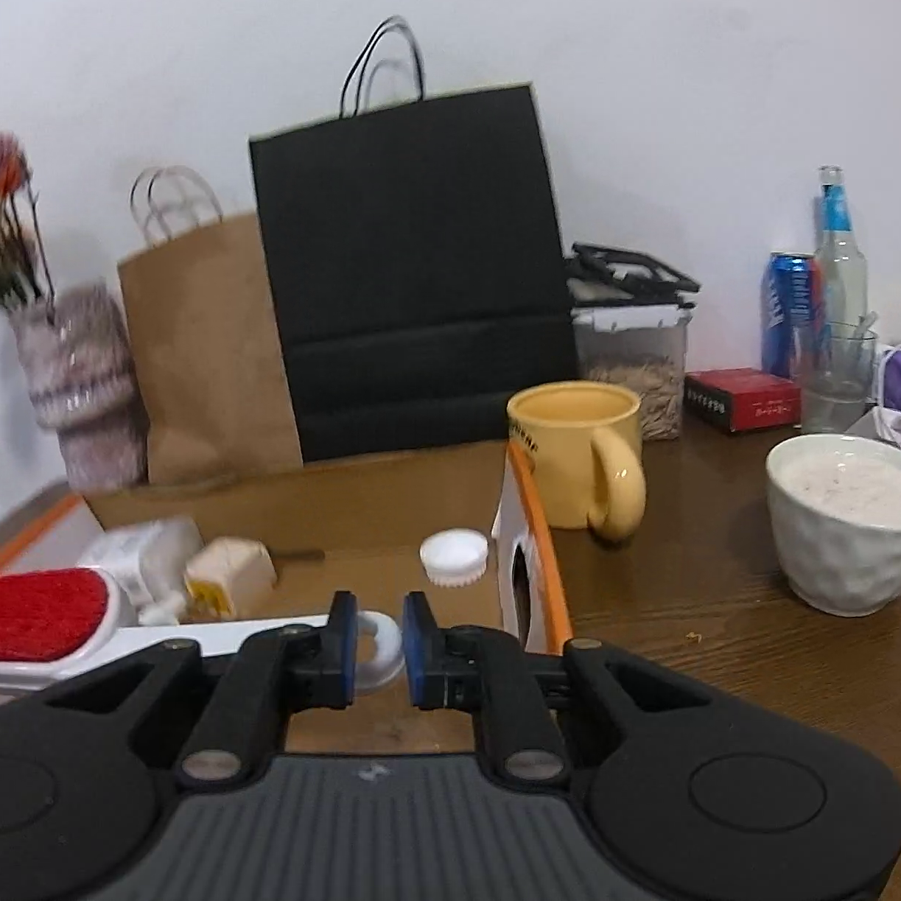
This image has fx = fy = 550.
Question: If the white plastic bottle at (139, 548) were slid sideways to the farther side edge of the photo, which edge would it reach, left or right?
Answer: right

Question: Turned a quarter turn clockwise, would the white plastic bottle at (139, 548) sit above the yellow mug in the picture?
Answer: yes

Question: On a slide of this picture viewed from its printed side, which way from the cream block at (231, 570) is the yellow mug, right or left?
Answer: right

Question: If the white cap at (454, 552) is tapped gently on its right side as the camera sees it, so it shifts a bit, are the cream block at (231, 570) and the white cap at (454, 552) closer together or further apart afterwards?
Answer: closer together

